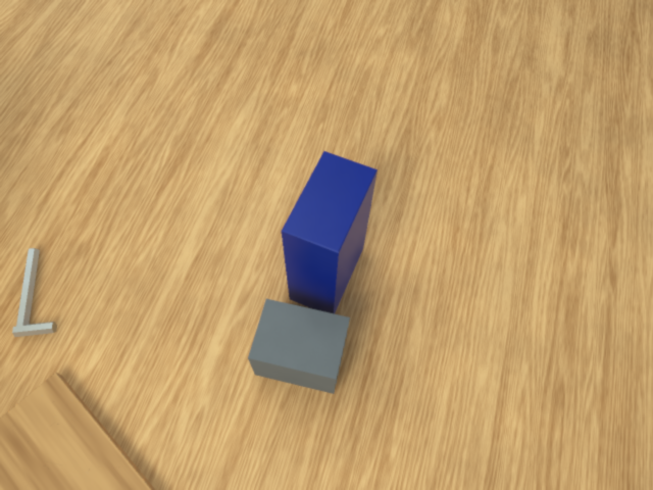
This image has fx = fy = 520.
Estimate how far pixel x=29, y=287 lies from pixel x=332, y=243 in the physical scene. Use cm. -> 26.4 cm
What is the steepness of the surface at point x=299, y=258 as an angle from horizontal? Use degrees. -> 90 degrees
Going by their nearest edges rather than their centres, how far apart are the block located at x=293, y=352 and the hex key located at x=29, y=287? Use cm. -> 16.1 cm
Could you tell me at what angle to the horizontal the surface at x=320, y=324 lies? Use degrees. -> 0 degrees
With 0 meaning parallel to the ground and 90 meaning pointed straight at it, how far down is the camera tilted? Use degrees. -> 62 degrees
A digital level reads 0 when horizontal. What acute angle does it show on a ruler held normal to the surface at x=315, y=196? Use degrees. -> 90 degrees
